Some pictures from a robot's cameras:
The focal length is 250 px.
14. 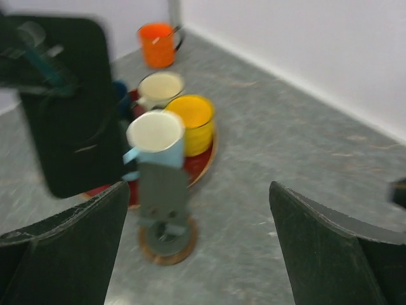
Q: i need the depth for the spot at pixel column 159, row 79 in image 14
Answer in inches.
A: 20.0 inches.
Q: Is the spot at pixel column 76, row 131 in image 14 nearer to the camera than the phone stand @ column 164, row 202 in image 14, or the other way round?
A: The spot at pixel column 76, row 131 in image 14.
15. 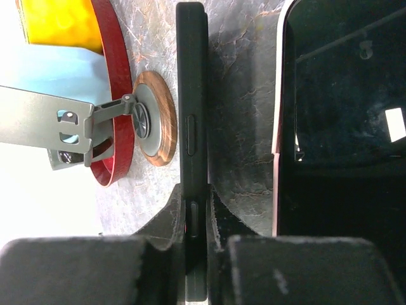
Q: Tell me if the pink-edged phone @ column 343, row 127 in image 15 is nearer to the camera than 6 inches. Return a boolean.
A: True
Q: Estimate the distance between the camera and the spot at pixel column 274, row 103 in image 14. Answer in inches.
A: 23.0 inches.
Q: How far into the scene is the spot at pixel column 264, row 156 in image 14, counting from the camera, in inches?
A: 19.3 inches.
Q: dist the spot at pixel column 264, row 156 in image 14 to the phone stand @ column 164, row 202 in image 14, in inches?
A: 9.8 inches.
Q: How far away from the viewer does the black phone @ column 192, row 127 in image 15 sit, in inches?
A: 4.1 inches.
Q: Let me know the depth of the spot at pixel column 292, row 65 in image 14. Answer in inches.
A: 24.9 inches.
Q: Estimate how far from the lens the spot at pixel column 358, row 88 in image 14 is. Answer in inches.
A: 21.6 inches.
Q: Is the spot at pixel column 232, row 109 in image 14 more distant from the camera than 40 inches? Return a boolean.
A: False
